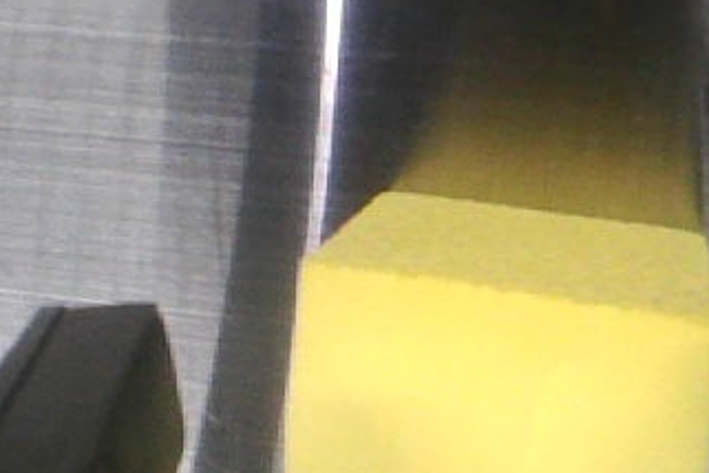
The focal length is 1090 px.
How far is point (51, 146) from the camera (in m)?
0.22
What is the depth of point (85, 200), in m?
0.22
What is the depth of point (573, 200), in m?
0.21
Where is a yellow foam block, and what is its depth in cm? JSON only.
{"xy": [509, 368], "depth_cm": 14.6}
